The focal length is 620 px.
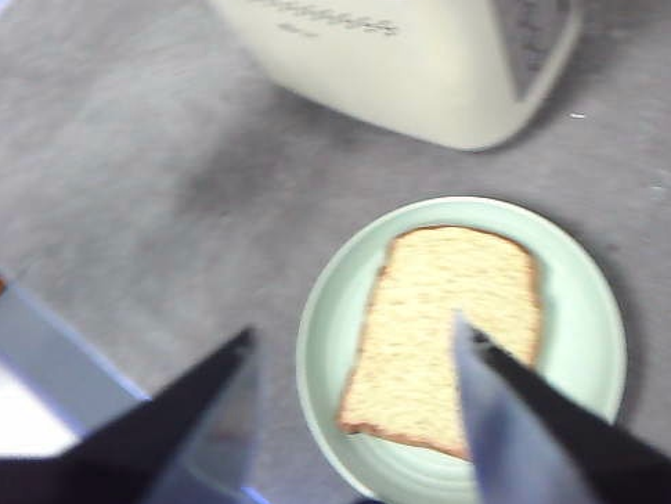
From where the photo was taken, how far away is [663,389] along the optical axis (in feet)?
1.15

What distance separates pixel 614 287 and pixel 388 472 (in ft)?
0.59

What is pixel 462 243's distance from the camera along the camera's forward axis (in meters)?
0.41

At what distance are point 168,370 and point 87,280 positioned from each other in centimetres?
12.8

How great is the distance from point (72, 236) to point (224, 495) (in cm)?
52.8

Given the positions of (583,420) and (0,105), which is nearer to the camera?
(583,420)

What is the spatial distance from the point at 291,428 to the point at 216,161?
0.24 metres

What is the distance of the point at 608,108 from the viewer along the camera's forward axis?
1.404 ft

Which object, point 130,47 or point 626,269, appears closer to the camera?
point 626,269

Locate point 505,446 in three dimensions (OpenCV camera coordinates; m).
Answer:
(0.027, 0.031, 0.100)

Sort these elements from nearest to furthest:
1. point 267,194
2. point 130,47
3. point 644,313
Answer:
1. point 644,313
2. point 267,194
3. point 130,47

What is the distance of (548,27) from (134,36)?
1.500ft

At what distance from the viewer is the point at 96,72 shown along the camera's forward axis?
0.67 metres

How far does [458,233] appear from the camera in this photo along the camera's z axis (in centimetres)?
41.2

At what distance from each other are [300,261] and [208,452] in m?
0.38

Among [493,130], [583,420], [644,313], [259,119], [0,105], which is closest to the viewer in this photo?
[583,420]

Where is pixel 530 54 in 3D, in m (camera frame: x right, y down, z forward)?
(0.122, -0.123, 0.380)

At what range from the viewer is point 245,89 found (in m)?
0.57

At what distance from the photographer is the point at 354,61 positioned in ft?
1.32

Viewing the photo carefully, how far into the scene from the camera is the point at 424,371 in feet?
1.26

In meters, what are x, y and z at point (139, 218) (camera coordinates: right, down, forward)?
(-0.173, -0.030, 0.560)

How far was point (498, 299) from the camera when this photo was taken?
386mm

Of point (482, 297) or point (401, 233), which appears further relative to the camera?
point (401, 233)
